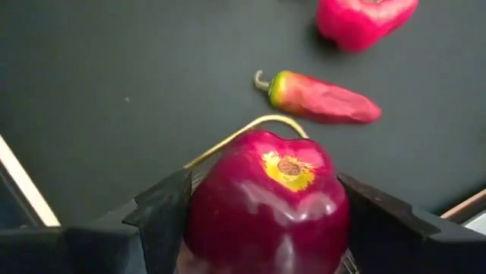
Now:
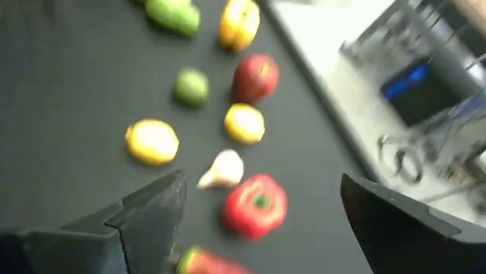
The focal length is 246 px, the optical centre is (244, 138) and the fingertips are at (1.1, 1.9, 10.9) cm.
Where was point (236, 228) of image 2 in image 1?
[337, 37]
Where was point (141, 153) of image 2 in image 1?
out of view
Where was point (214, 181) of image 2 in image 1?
out of view
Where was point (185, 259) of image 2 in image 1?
[275, 83]
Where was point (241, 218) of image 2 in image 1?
[344, 16]
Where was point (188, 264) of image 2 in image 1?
[279, 88]
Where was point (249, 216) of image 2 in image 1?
[354, 10]
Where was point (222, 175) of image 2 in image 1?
out of view
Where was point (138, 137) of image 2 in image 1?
out of view
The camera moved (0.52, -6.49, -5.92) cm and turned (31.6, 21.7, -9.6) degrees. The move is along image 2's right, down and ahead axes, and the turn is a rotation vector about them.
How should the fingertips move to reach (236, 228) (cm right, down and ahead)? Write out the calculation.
Match in image 1: (337, 37)
Lens distortion: small
With the camera's turn undone = (337, 37) rotated by (-31.6, -21.7, 9.6) degrees = (239, 188)
Disparity in y = 188 - 228 = -40 px
Pixels from centre = 188 - 138 = 50 px
Depth = (focal length * move down - pixels from centre * move ahead) / disparity = (246 * (-6.49) - 50 * (-5.92)) / (-40) = (-1596.54 - (-296)) / (-40) = -1300.54 / (-40) = 32.5 cm
Right of the camera = (x - centre x) * depth / focal length = (236 - 244) * 32.5 / 246 = -1.1 cm
Down from the camera = (y - centre y) * depth / focal length = (228 - 138) * 32.5 / 246 = 11.9 cm
Offset = (right, down, depth) - fingertips = (-1.1, 11.9, 32.5) - (1.1, 1.9, 10.9) = (-2.2, 10.0, 21.6) cm
Between the fingers? no
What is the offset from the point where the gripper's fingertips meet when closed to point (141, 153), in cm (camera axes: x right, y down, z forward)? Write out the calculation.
Match in image 1: out of view, so can't triangulate
Depth ≈ 32.6 cm
Right of the camera = (x - centre x) * depth / focal length = (141 - 244) * 32.6 / 246 = -13.6 cm
Down from the camera = (y - centre y) * depth / focal length = (153 - 138) * 32.6 / 246 = 2.0 cm
Offset = (right, down, depth) - fingertips = (-13.6, 2.0, 32.6) - (1.1, 1.9, 10.9) = (-14.7, 0.1, 21.7) cm
Between the fingers? no
